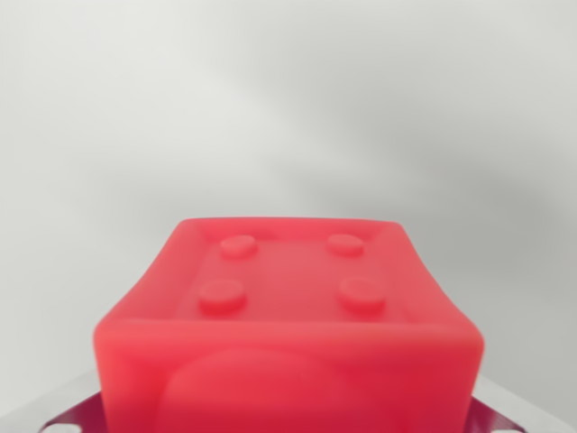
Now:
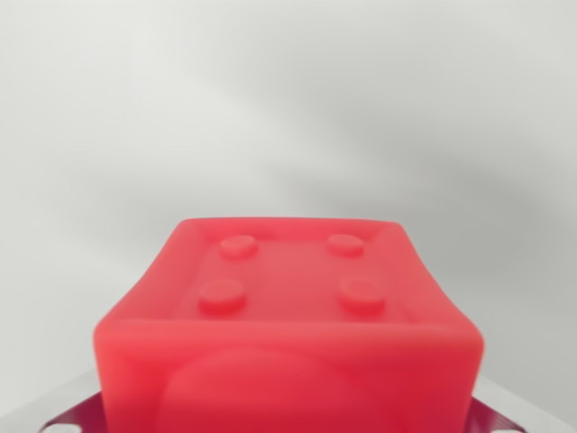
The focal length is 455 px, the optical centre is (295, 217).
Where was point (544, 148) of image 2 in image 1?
[418, 168]
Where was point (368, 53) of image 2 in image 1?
[248, 72]
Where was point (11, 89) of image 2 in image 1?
out of view
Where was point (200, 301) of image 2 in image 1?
on the gripper
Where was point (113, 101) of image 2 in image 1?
[4, 109]
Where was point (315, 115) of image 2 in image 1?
[200, 128]
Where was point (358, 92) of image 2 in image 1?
[240, 108]
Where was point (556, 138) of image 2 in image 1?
[429, 159]
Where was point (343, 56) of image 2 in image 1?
[224, 74]
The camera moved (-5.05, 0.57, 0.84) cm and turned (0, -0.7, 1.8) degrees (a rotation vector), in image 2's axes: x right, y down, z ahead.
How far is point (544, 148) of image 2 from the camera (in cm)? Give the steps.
Same point in image 1: (418, 168)
Lens distortion: small
Corrected for the turn = (418, 168) rotated by (0, 0.7, -1.8) degrees = (422, 164)
Disparity in x = 422 - 544 = -122 px
Pixels from centre = 422 - 295 = 127 px
Depth = (focal length · move right - pixels from centre · move ahead) / disparity = (455 · (-5.05) - 127 · 0.84) / (-122) = (-2297.75 - 106.68) / (-122) = -2404.43 / (-122) = 19.7 cm
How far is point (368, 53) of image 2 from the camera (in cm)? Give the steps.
Same point in image 1: (248, 72)
Lens distortion: small
Corrected for the turn = (248, 72) rotated by (0, 0.7, -1.8) degrees = (249, 74)
Disparity in x = 249 - 368 = -119 px
Pixels from centre = 249 - 295 = -46 px
Depth = (focal length · move right - pixels from centre · move ahead) / disparity = (455 · (-5.05) - (-46) · 0.84) / (-119) = (-2297.75 - (-38.64)) / (-119) = -2259.11 / (-119) = 19.0 cm
